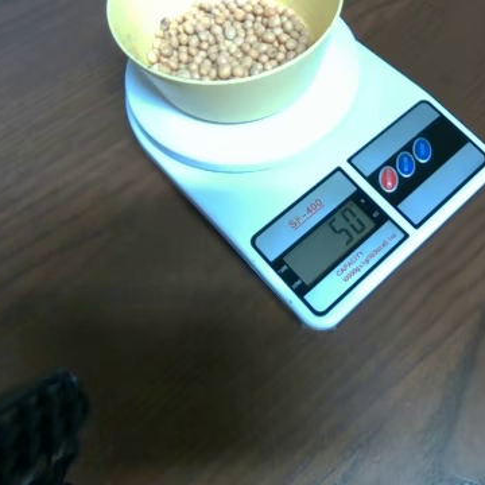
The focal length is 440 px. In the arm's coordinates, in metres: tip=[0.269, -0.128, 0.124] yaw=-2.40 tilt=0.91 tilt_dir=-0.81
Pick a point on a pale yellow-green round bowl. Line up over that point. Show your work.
Pale yellow-green round bowl: at (228, 97)
Where the gripper would land: (301, 430)
Offset right in the image ~ -0.035 m
Offset up in the image ~ 0.143 m
Image right, in the arm's axes = (cos(yaw), sin(yaw)) = (cos(-2.40), sin(-2.40)) = (-0.737, -0.675)
Image up, in the arm's axes = (-sin(yaw), cos(yaw)) = (0.675, -0.737)
Move = offset right * image right + offset up * image up = -0.035 * (-0.737, -0.675) + 0.143 * (0.675, -0.737) = (0.122, -0.082) m
Goal = tip + move = (0.269, -0.128) + (0.122, -0.082) = (0.391, -0.210) m
Distance to move = sqrt(0.122**2 + (-0.082)**2) = 0.147 m
Lined up to begin with (within 0.02 m)? 0.147 >= 0.02, so no
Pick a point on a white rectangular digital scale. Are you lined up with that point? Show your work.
White rectangular digital scale: at (435, 167)
Where the gripper would land: (301, 430)
Offset right in the image ~ 0.077 m
Offset up in the image ~ 0.139 m
Image right, in the arm's axes = (cos(yaw), sin(yaw)) = (cos(-2.40), sin(-2.40)) = (-0.737, -0.675)
Image up, in the arm's axes = (-sin(yaw), cos(yaw)) = (0.675, -0.737)
Move = offset right * image right + offset up * image up = 0.077 * (-0.737, -0.675) + 0.139 * (0.675, -0.737) = (0.037, -0.154) m
Goal = tip + move = (0.269, -0.128) + (0.037, -0.154) = (0.306, -0.282) m
Distance to move = sqrt(0.037**2 + (-0.154)**2) = 0.158 m
Lined up (within 0.02 m)? 0.158 >= 0.02, so no
